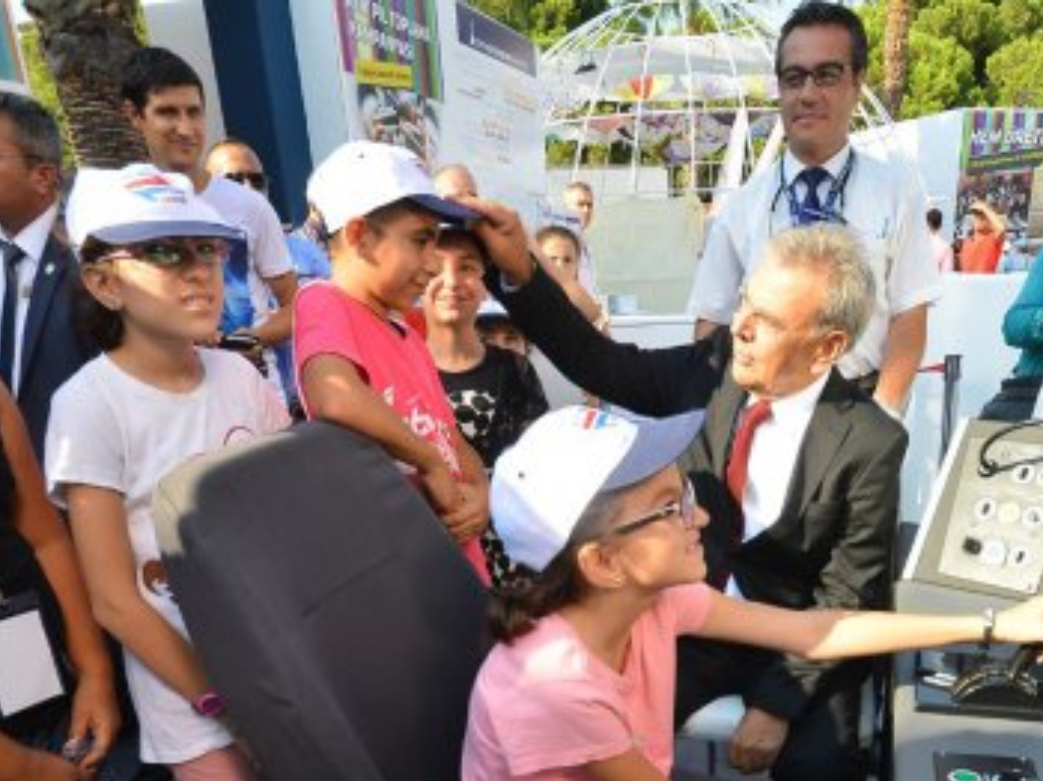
Between the eyeglasses located at (174, 251) and pixel (633, 549), which is further from where the shot was taken?
(A) the eyeglasses located at (174, 251) (B) pixel (633, 549)
(A)
What's the camera depth reading for the white baseball cap located at (576, 472)?
(A) 0.49 m (B) 0.73 m (C) 1.11 m (D) 1.67 m
(C)
Now determine: the name badge located at (16, 654) or pixel (338, 311), which is farther from the camera?
(A) the name badge located at (16, 654) (B) pixel (338, 311)
(B)
